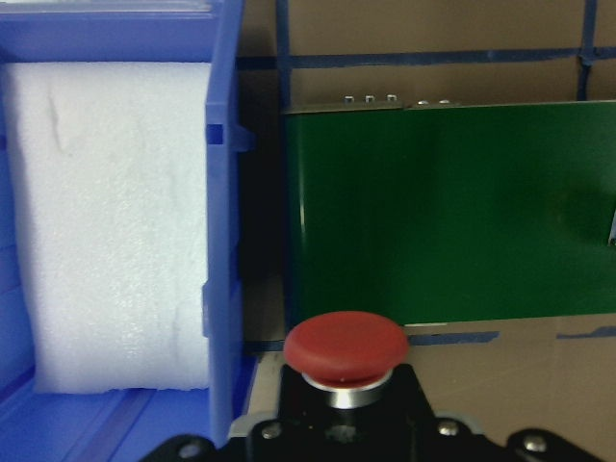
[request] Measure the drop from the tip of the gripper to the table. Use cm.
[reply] 22.6
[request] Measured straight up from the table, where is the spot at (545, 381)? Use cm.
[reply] 0.0
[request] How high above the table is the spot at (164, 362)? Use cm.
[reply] 3.1
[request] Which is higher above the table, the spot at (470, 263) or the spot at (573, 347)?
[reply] spot at (470, 263)
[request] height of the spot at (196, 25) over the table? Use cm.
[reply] 5.8
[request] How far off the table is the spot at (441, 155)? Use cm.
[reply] 7.1
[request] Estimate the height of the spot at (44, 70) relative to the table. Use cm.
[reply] 2.6
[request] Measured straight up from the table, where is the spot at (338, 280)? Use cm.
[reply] 7.3
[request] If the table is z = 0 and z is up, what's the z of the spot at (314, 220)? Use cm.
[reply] 7.1
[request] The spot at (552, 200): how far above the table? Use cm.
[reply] 7.1
